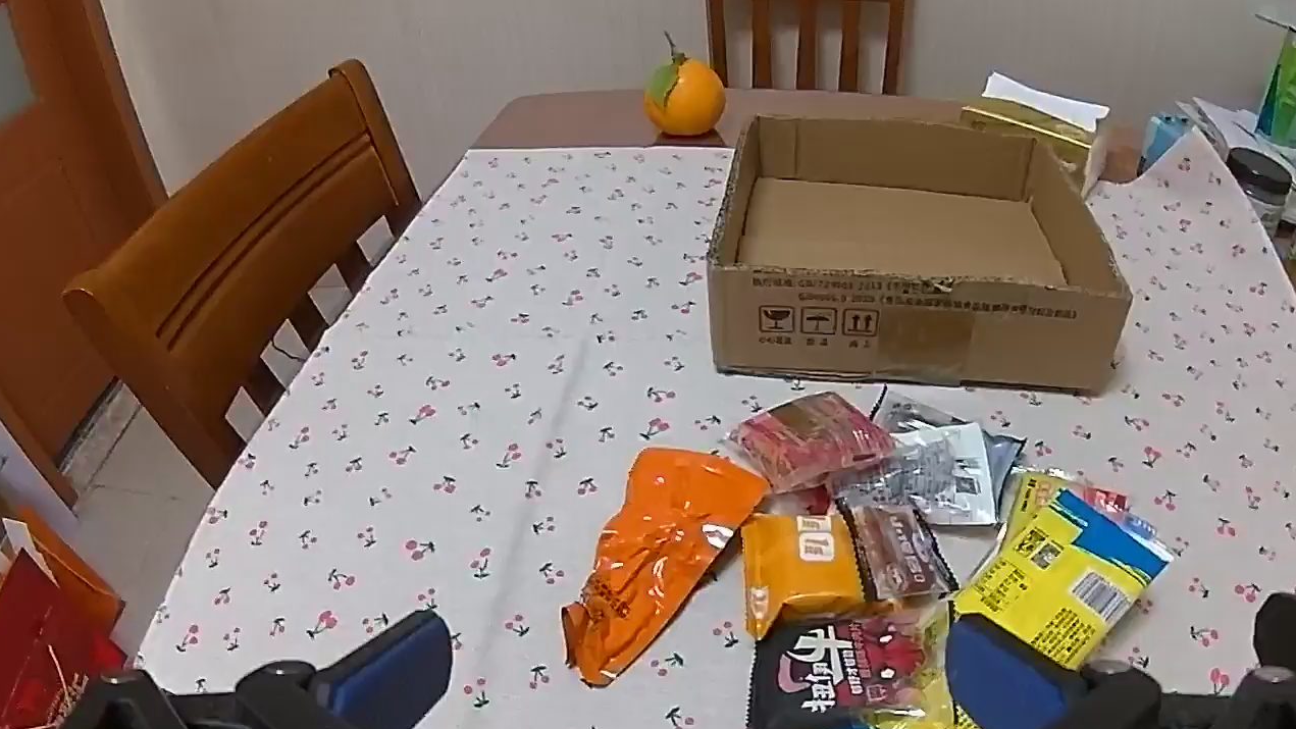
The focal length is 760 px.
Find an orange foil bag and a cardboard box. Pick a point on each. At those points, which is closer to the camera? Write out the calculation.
Orange foil bag: at (688, 502), depth: about 37.4 cm
Cardboard box: at (870, 249), depth: about 54.1 cm
Depths: 37.4 < 54.1
Closer: orange foil bag
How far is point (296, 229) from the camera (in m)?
0.584
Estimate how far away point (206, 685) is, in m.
0.320
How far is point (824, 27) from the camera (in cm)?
127.6
